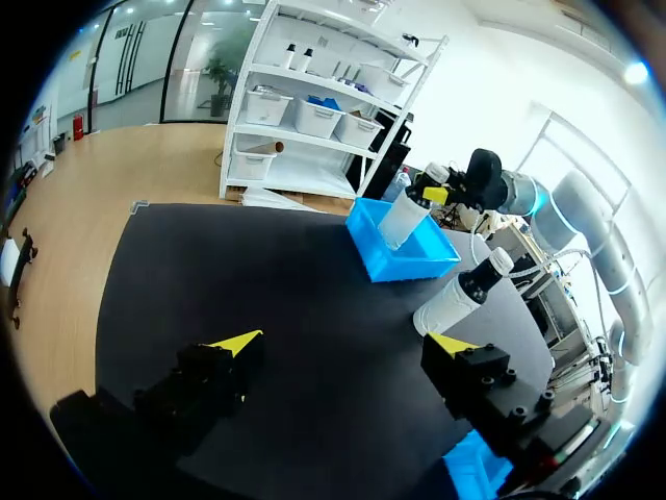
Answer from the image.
the black table located at [259, 281] depth estimate:
12 in
pixel [412, 83] range from camera:
56 in
range the black table located at [259, 281] to pixel [213, 249]:
4 in
pixel [209, 131] depth value:
81 in
point-to-point distance pixel [375, 396]–pixel [412, 83]:
84 in
pixel [240, 147] vs pixel [213, 249] depth delta:
39 in
distant one of pixel [502, 152], pixel [375, 396]:
Pixel [502, 152]
